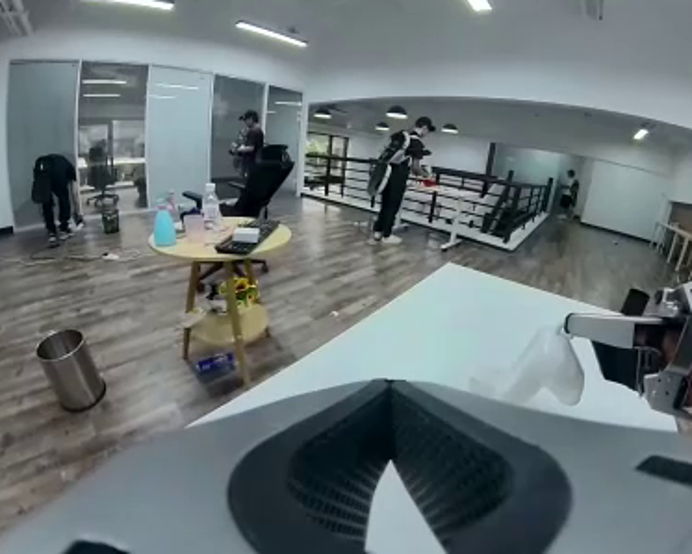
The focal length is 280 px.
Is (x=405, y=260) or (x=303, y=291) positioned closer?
(x=303, y=291)

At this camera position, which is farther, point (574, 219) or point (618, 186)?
point (574, 219)

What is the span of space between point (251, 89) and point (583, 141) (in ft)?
20.769

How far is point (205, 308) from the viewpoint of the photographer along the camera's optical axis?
141.9 centimetres

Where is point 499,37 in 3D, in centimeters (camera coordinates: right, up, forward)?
(201.8, 325.9, 264.2)

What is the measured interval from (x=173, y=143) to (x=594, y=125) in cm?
742.8

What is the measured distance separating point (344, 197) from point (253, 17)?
3.995 m

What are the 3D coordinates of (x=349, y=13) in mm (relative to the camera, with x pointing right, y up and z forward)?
(-96, 4534, 3665)

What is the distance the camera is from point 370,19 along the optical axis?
3744 millimetres

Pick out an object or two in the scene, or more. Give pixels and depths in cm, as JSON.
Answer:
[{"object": "soap dish", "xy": [544, 367], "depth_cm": 26.8}]

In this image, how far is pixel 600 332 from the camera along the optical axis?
227 mm

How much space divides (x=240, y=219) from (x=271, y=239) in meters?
0.355

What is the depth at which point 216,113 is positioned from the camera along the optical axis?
172.67 inches

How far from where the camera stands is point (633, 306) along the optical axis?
76.11 inches

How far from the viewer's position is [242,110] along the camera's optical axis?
464.3 centimetres

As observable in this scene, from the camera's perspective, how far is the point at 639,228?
4.048 meters

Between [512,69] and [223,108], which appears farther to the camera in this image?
[223,108]

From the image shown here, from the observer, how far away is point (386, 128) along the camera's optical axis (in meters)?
5.091
